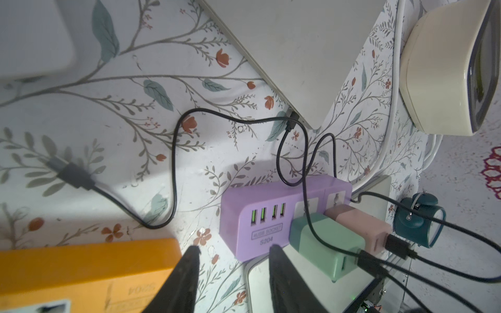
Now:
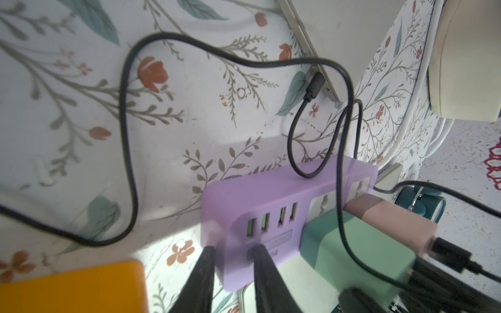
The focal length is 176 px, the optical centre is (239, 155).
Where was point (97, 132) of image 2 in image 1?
[159, 156]
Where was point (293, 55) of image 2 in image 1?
[274, 102]
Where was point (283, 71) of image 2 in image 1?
[268, 113]
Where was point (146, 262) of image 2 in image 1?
[180, 241]
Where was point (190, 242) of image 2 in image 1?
[208, 230]
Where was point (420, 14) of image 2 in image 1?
[381, 57]
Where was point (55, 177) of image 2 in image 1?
[138, 182]
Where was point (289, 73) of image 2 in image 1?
[273, 113]
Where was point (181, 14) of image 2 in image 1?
[205, 91]
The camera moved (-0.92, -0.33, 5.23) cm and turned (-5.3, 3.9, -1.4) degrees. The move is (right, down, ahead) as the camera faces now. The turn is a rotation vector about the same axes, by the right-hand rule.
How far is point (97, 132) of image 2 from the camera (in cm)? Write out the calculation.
Same point in image 1: (159, 156)
Lens distortion: small
Corrected for the turn = (159, 156) rotated by (5.3, -3.9, 1.4) degrees = (144, 137)
Shift in x = 144 - 97 = 47 px
Pixels from centre = 144 - 239 = -95 px
Depth = (focal length * move right - pixels from centre * move ahead) / shift = (176 * (-0.92) - (-95) * 5.23) / 47 = (-161.92 - (-496.85)) / 47 = 334.93 / 47 = 7.1 cm
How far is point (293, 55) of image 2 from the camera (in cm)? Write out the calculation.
Same point in image 1: (274, 102)
Lens distortion: small, but non-square pixels can throw off triangulation
Depth ≈ 10.4 cm
